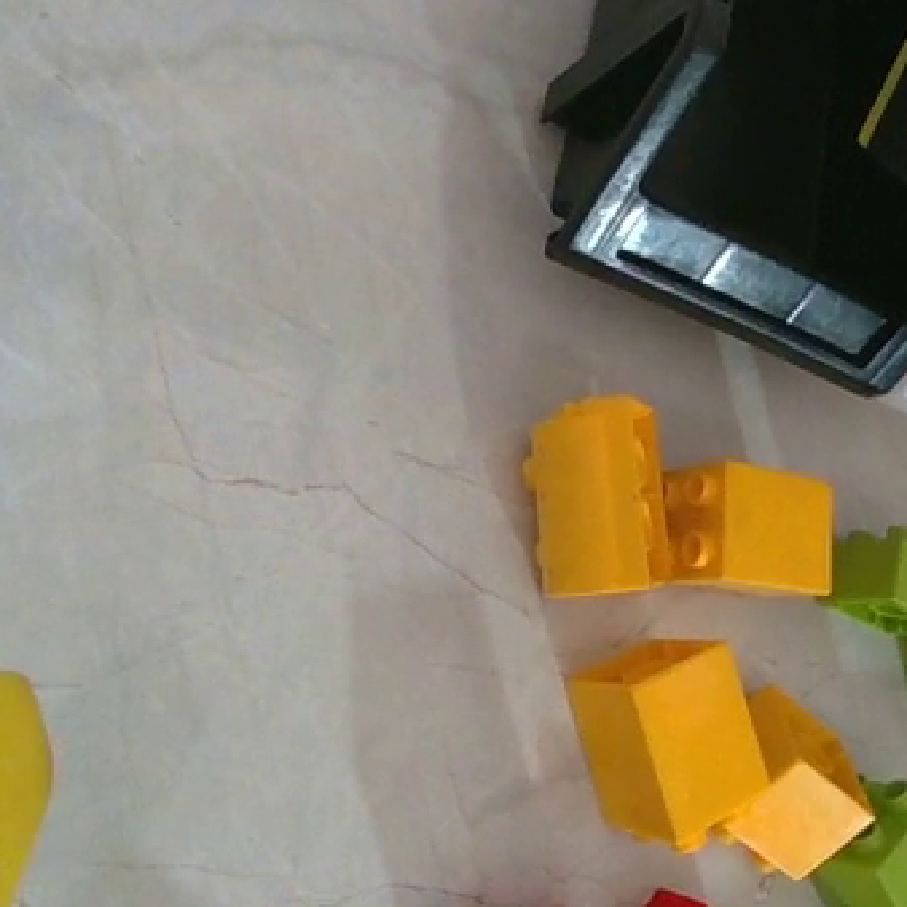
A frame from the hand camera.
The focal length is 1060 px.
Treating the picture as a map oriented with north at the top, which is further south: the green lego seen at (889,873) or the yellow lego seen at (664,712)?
the green lego
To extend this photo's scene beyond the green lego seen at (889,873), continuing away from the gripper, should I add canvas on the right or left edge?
right
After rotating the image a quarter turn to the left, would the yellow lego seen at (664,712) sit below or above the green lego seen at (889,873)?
below
